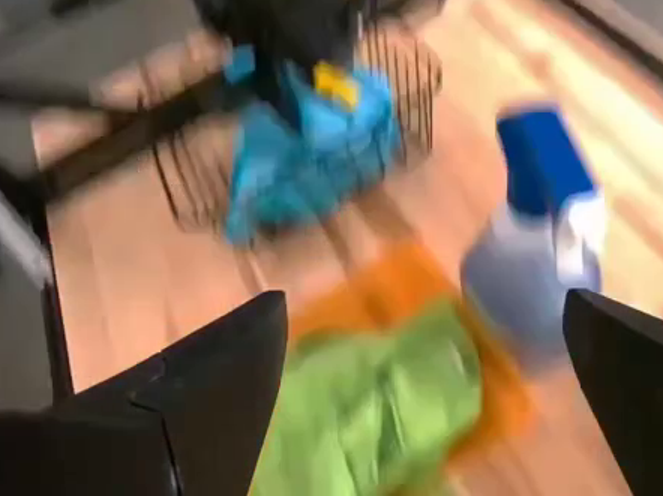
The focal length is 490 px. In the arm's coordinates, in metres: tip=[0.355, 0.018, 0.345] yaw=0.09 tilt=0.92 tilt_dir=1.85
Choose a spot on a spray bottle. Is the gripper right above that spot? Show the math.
Spray bottle: at (531, 258)
Where the gripper would land: (503, 464)
Gap right in the image ≈ 0.037 m
Gap up in the image ≈ 0.108 m
Image right, in the arm's axes = (cos(yaw), sin(yaw)) = (cos(0.09), sin(0.09)) = (0.996, 0.090)
Image up, in the arm's axes = (-sin(yaw), cos(yaw)) = (-0.090, 0.996)
Move = gap right × image right + gap up × image up = 0.037 × (0.996, 0.090) + 0.108 × (-0.090, 0.996) = (0.027, 0.111) m
Target = tip + move = (0.355, 0.018) + (0.027, 0.111) = (0.382, 0.129) m
Length of the move = √(0.027² + 0.111²) = 0.114 m
Lined up (within 0.02 m)? 0.114 ≥ 0.02, so no
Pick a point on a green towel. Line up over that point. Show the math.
Green towel: at (381, 391)
Where the gripper would land: (503, 464)
Gap right in the image ≈ -0.083 m
Gap up in the image ≈ 0.045 m
Image right, in the arm's axes = (cos(yaw), sin(yaw)) = (cos(0.09), sin(0.09)) = (0.996, 0.090)
Image up, in the arm's axes = (-sin(yaw), cos(yaw)) = (-0.090, 0.996)
Move = gap right × image right + gap up × image up = -0.083 × (0.996, 0.090) + 0.045 × (-0.090, 0.996) = (-0.087, 0.037) m
Target = tip + move = (0.355, 0.018) + (-0.087, 0.037) = (0.268, 0.055) m
Length of the move = √((-0.087)² + 0.037²) = 0.095 m
Lined up already (within 0.02 m)? 0.095 ≥ 0.02, so no
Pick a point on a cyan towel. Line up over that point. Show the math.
Cyan towel: at (302, 168)
Where the gripper would land: (503, 464)
Gap right in the image ≈ -0.167 m
Gap up in the image ≈ 0.270 m
Image right, in the arm's axes = (cos(yaw), sin(yaw)) = (cos(0.09), sin(0.09)) = (0.996, 0.090)
Image up, in the arm's axes = (-sin(yaw), cos(yaw)) = (-0.090, 0.996)
Move = gap right × image right + gap up × image up = -0.167 × (0.996, 0.090) + 0.270 × (-0.090, 0.996) = (-0.191, 0.254) m
Target = tip + move = (0.355, 0.018) + (-0.191, 0.254) = (0.164, 0.272) m
Length of the move = √((-0.191)² + 0.254²) = 0.318 m
Lined up already (within 0.02 m)? 0.318 ≥ 0.02, so no
